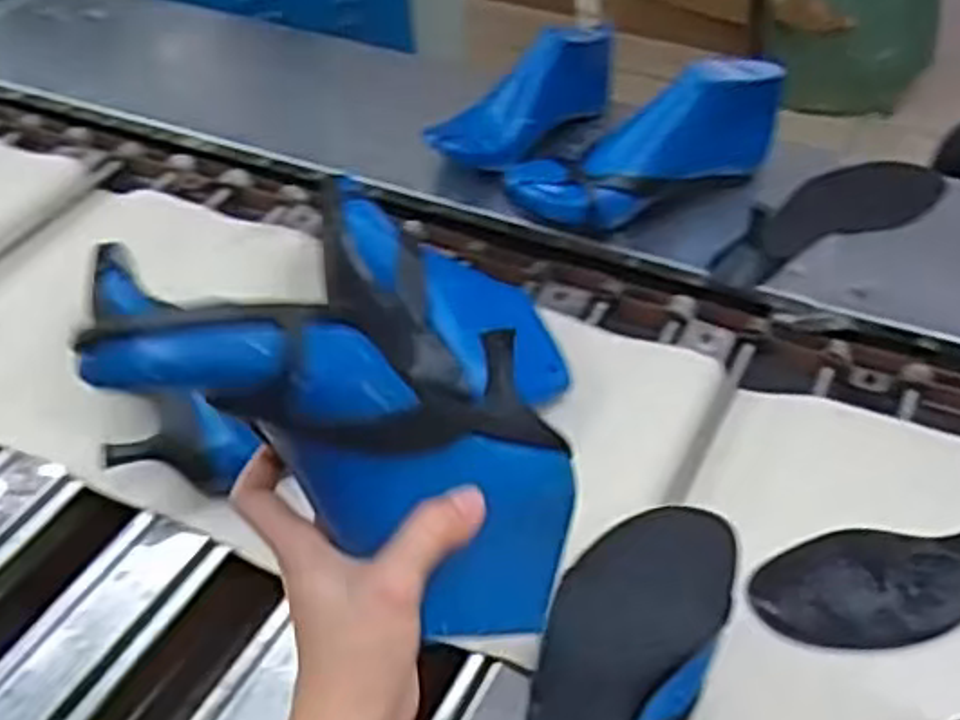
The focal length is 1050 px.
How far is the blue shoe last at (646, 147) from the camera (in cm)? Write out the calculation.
Opposite edges: (527, 214), (784, 68)
Real size ≈ 25.4 cm
Apparent size = sqrt((784 - 527)^2 + (214 - 68)^2) = 296 px
Depth = focal length * real size / apparent size = 1050 * 25.4 / 296 = 90.1 cm
